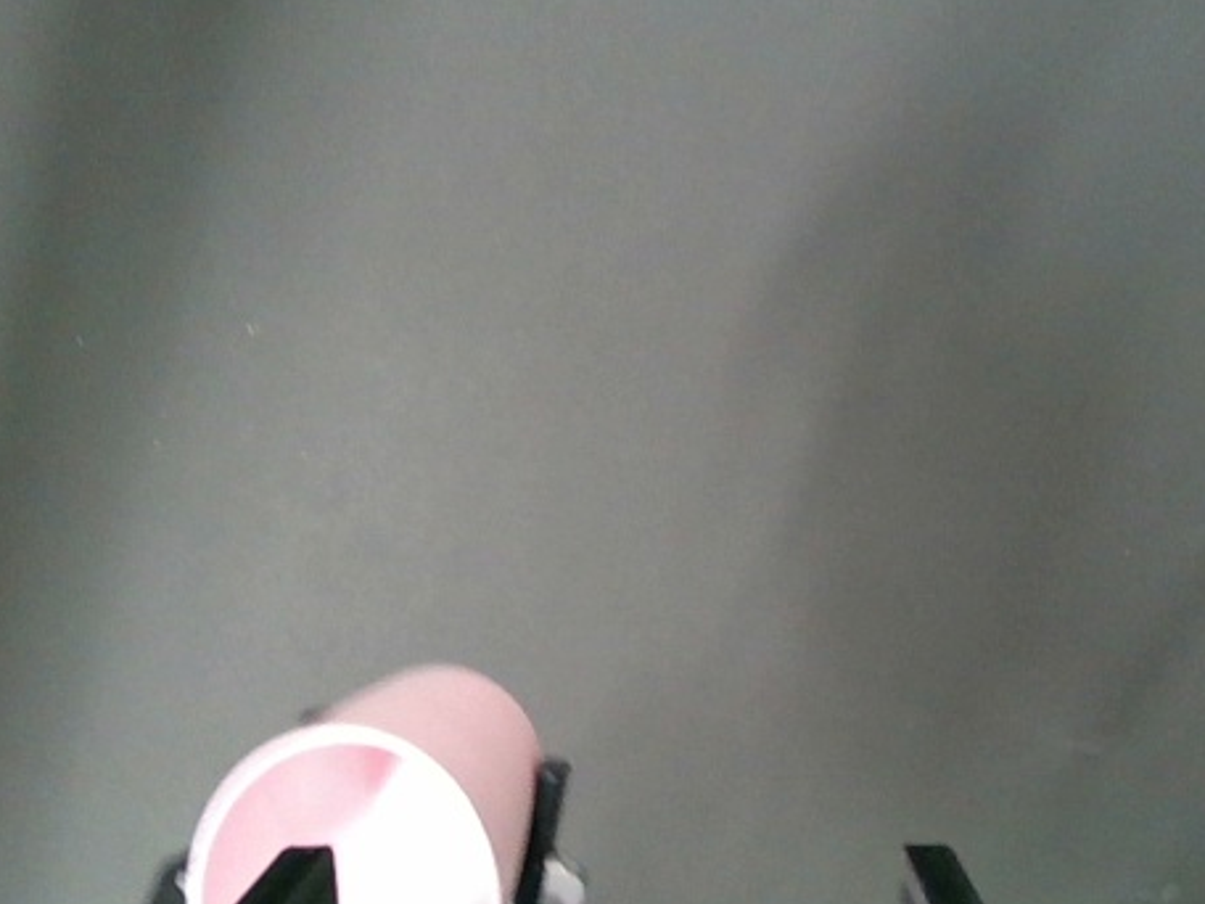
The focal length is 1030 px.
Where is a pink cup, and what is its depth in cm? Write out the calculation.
Position in the image: (445, 815)
Opposite edges: (200, 821), (512, 901)
Span in pixels = sqrt((512 - 200)**2 + (901 - 821)**2) = 322 px
Physical span ~ 7.5 cm
Distance = focal length * physical span / span in pixels = 1030 * 7.5 / 322 = 24.0 cm
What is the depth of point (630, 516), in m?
0.644
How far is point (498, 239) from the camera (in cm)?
58.4
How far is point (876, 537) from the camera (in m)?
0.644
